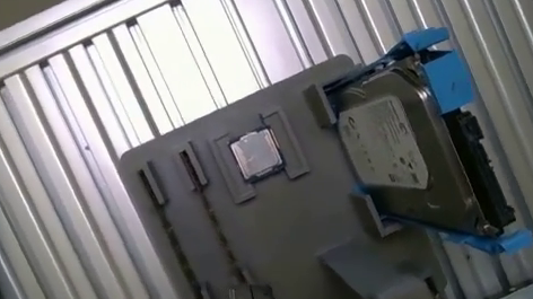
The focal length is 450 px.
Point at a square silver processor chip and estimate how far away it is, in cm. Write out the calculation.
Pixel: (256, 154)
Endpoints: (248, 133), (267, 175)
Apparent size = sqrt((267 - 248)^2 + (175 - 133)^2) = 46 px
True size ≈ 3.6 cm
Distance from the camera = focal length * true size / apparent size = 450 * 3.6 / 46 = 35.2 cm
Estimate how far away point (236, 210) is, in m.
0.362
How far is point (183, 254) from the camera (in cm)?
36.4
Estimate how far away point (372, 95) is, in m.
0.270
